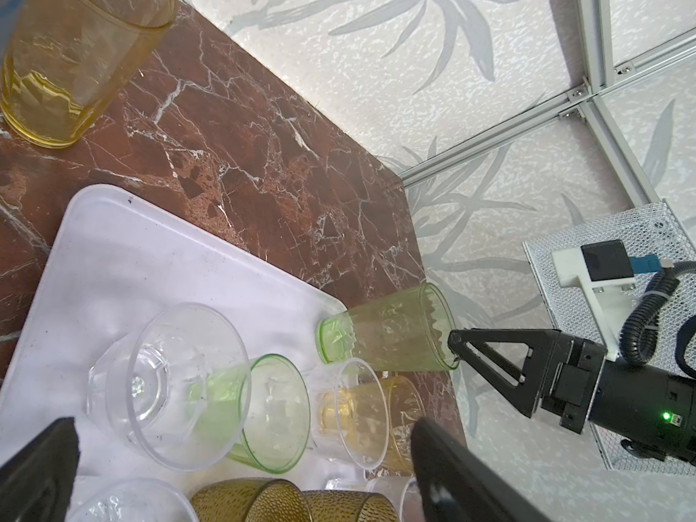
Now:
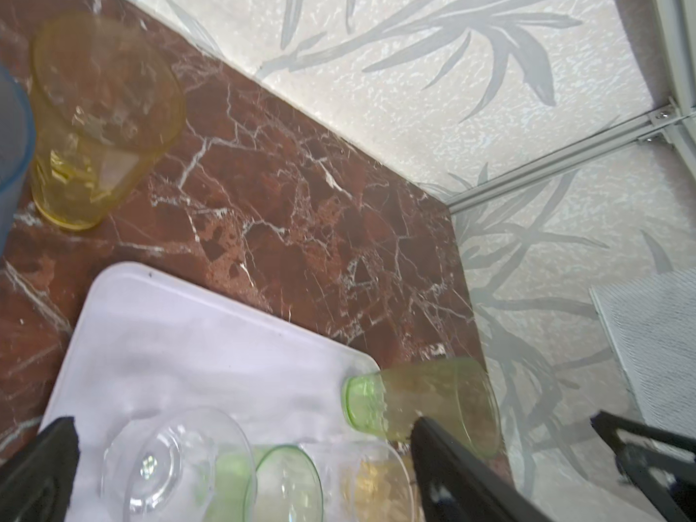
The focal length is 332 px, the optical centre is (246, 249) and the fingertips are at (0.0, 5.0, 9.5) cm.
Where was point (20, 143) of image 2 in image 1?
out of view
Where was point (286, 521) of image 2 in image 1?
[272, 434]
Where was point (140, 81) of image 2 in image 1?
out of view
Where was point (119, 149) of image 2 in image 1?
[118, 18]
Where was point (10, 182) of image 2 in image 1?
[0, 14]
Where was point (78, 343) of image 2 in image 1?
[56, 261]
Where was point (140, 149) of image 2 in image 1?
[136, 22]
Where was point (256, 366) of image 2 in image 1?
[236, 301]
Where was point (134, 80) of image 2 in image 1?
out of view
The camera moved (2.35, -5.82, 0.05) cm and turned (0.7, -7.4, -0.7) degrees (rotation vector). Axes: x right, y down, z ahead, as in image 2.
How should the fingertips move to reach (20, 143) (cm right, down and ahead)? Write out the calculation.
In image 1: out of view, so can't triangulate
Depth ≈ 15.3 cm
Right of the camera ≈ -10.4 cm
Down from the camera ≈ -4.6 cm
From the fingertips = (right, down, depth) - fingertips = (-10.4, -4.6, 15.3) - (0.0, 5.0, 9.5) = (-10.4, -9.6, 5.8) cm
Would closing now pinch that exact spot? no
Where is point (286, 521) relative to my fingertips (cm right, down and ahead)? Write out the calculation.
In image 1: (272, 434)
Lens distortion: small
Without the rotation = (272, 434) rotated by (-0.7, 7.4, 0.7) degrees = (314, 443)
Shift in y = 443 - 521 = -78 px
Pixels from centre = 443 - 249 = 194 px
Depth = (focal length × move down - pixels from centre × move ahead) / shift = (332 × (-5.82) - 194 × 0.05) / (-78) = (-1932.24 - 9.7) / (-78) = -1941.94 / (-78) = 24.9 cm
Right of the camera ≈ 3.0 cm
Down from the camera ≈ 19.2 cm
From the fingertips = (right, down, depth) - fingertips = (3.0, 19.2, 24.9) - (0.0, 5.0, 9.5) = (3.0, 14.2, 15.4) cm
Would closing now pinch that exact spot? no
